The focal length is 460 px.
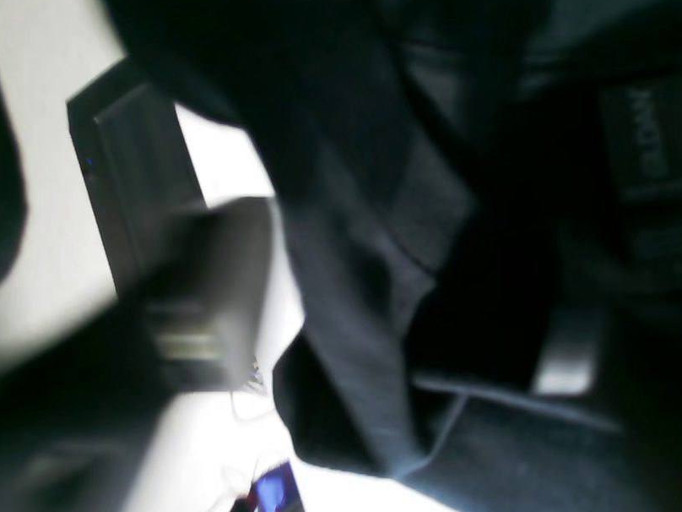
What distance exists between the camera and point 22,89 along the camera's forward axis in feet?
5.814

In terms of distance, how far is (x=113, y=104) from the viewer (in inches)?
27.63

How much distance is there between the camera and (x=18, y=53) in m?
1.763

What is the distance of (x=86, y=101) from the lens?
2.408 ft

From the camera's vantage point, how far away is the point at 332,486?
222mm

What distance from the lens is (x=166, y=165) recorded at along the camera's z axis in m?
0.661

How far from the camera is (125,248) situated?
0.710 meters

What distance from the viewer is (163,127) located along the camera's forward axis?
65.9 centimetres
